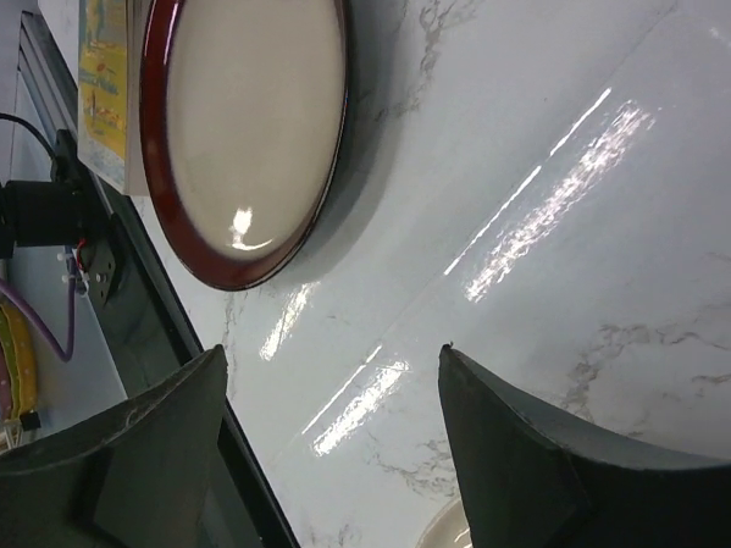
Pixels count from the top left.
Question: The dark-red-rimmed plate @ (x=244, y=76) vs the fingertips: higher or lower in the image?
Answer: higher

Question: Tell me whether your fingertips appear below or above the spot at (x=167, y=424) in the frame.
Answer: above

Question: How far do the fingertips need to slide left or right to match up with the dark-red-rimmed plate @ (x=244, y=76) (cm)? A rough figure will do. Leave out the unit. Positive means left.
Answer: 5

